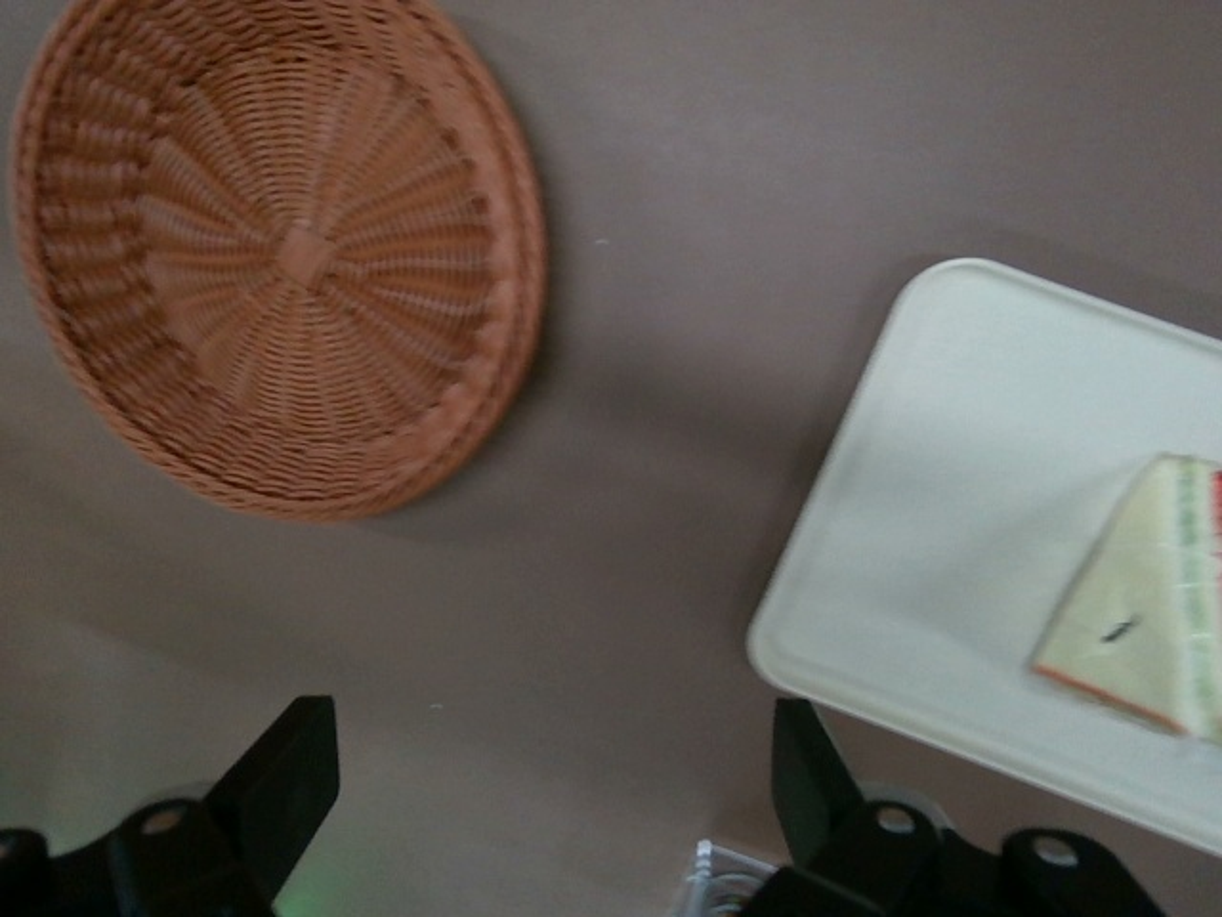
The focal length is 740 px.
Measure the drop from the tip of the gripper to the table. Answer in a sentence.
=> The drop is 0.275 metres.
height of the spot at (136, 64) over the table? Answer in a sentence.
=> It's 0.031 metres up.
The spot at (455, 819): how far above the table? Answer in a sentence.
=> It's 0.000 metres up.
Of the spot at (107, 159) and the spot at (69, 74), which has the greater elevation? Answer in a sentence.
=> The spot at (69, 74) is higher.
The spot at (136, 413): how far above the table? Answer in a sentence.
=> Its height is 0.046 metres.
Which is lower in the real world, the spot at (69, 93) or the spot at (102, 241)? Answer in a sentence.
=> It's the spot at (102, 241).
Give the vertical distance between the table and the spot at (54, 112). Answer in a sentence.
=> Its height is 0.047 metres.
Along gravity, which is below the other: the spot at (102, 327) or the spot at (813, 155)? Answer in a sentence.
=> The spot at (813, 155) is lower.
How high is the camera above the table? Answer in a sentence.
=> The camera is at 0.413 metres.
